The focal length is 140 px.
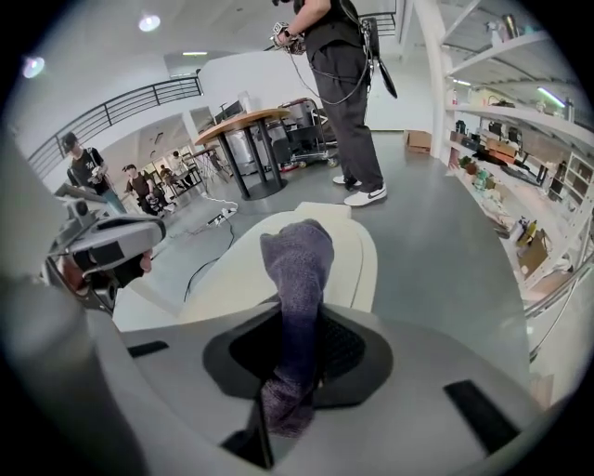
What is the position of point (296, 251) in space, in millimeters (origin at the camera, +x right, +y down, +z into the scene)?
(-1, 11, 89)

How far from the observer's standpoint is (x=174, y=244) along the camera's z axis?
1154 mm

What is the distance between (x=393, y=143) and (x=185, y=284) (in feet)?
12.125

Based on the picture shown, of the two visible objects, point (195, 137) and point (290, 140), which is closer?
point (290, 140)

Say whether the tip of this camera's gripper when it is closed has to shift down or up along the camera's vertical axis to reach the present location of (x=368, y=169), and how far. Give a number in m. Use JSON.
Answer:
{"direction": "up", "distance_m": 0.434}

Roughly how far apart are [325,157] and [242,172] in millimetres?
1632

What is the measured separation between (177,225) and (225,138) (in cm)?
129.5

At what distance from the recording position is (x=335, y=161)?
1.563 metres

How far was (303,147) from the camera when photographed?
2.085 meters

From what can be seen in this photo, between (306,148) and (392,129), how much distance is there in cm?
373.0

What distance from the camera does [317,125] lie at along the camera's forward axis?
1341 millimetres

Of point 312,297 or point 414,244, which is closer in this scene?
point 312,297

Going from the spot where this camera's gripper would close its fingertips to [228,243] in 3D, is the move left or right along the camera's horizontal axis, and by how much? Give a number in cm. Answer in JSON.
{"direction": "left", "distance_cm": 48.4}

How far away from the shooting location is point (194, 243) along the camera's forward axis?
1.056 m

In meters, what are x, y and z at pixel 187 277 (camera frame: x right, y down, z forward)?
(-0.729, 0.283, 0.754)

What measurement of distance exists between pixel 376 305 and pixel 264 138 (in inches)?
58.70

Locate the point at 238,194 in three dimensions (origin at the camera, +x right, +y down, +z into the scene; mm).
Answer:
(-760, -504, 1677)

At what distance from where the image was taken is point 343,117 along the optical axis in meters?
0.599

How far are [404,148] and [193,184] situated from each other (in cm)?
588.0

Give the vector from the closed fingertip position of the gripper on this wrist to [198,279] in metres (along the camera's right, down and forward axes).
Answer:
(-0.604, 0.222, 0.619)

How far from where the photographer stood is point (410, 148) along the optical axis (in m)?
1.604

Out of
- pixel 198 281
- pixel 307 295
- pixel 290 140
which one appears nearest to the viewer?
pixel 307 295

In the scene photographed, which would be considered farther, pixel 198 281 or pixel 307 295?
pixel 198 281

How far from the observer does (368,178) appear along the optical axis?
776 mm

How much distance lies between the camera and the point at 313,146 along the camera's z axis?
7.425ft

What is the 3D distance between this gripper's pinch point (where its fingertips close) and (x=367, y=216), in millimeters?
854

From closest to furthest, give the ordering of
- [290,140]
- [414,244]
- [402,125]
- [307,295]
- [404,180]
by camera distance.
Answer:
[307,295]
[414,244]
[404,180]
[290,140]
[402,125]
